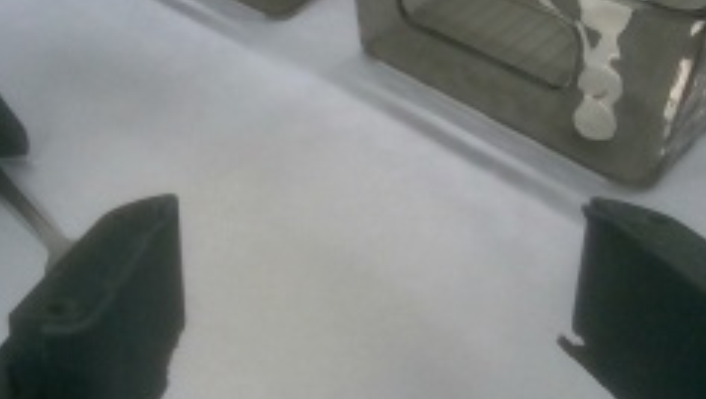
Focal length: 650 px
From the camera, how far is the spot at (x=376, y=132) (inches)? 11.0 in
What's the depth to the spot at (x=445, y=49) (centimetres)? 26.8 cm
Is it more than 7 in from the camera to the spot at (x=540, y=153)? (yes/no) yes
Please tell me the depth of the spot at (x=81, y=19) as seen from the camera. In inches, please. 14.6 in
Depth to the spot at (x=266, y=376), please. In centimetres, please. 20.9 cm
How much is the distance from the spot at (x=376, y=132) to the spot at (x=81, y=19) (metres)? 0.207 m
